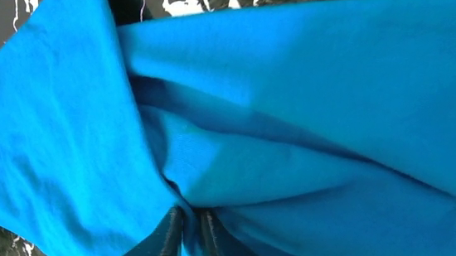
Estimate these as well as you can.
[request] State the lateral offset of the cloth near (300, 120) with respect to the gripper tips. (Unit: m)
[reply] right by 0.038
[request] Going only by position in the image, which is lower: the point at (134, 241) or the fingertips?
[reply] the point at (134, 241)
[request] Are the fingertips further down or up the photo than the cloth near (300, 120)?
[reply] down
